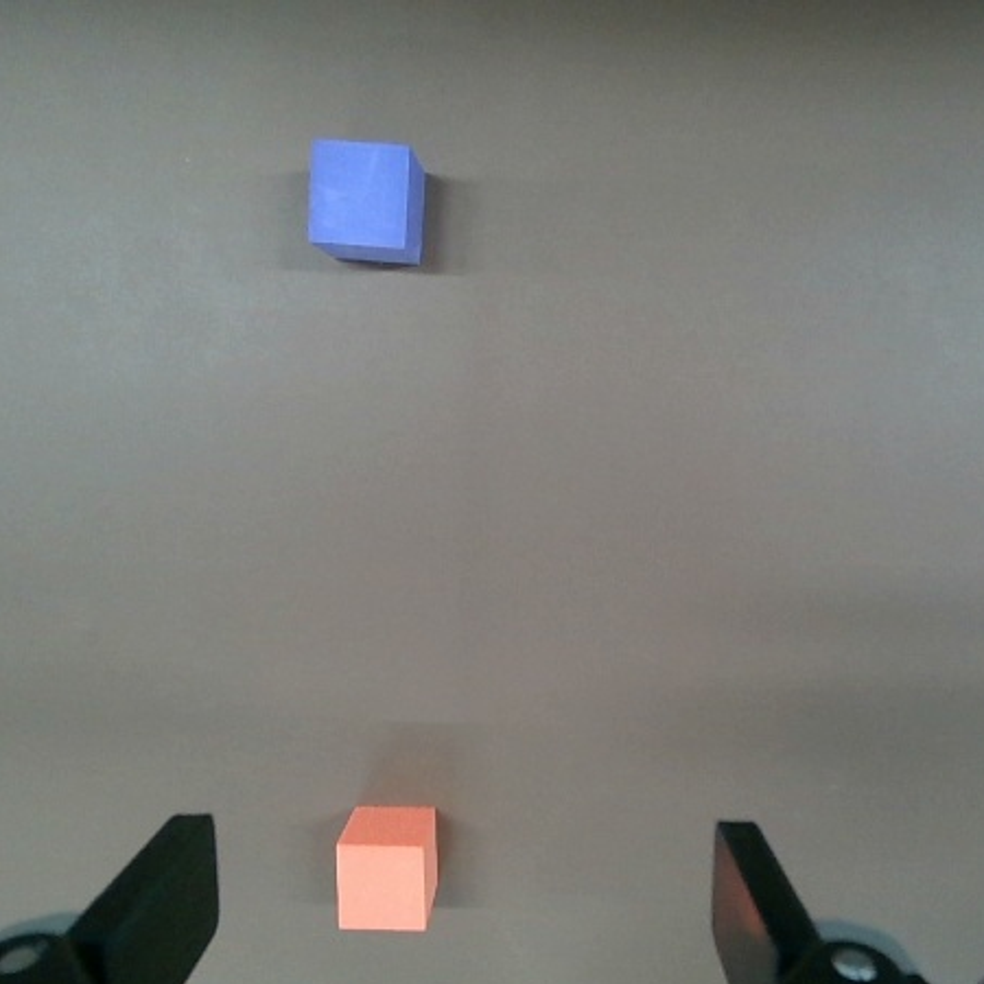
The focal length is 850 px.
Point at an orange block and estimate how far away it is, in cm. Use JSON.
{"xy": [388, 869], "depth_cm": 57.8}
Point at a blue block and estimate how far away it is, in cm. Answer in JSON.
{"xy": [364, 184], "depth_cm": 50.7}
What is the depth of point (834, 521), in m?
0.591
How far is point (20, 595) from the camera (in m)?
0.612
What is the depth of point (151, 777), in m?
0.631
